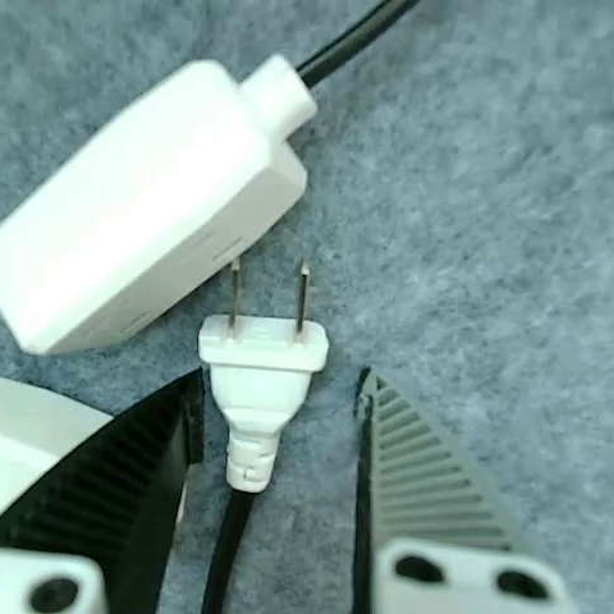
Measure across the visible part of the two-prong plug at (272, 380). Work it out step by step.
True size ≈ 2.4 cm
Opposite edges: (212, 394), (320, 370)
Size in the image = √((320 - 212)² + (394 - 370)²) = 111 px
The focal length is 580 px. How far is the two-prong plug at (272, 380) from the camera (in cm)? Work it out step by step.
Distance from the camera = focal length · true size / size in the image = 580 · 2.4 / 111 = 12.5 cm
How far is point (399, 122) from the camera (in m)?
0.118
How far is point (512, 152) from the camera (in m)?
0.117
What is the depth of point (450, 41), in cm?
11.2
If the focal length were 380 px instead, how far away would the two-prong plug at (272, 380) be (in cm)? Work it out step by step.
Distance from the camera = focal length · true size / size in the image = 380 · 2.4 / 111 = 8.2 cm
